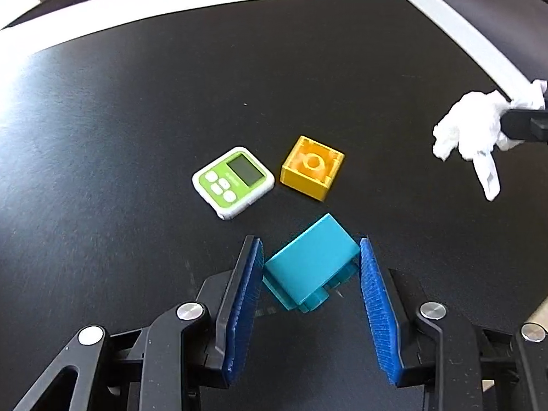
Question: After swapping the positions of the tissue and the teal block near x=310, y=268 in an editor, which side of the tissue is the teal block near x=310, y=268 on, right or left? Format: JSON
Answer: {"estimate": "right"}

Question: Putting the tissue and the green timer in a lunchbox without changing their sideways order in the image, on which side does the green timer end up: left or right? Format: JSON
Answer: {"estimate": "left"}

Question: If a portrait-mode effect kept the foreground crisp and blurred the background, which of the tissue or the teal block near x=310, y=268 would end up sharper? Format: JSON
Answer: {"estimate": "the teal block"}

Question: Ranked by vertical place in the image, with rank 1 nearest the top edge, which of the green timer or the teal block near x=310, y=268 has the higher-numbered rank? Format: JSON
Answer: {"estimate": "the teal block"}

